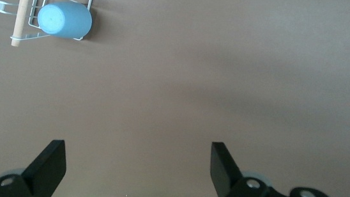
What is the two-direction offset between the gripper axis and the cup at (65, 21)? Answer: 15.0 cm left and 11.0 cm up.
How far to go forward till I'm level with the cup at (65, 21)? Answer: Estimated 28.9 cm.
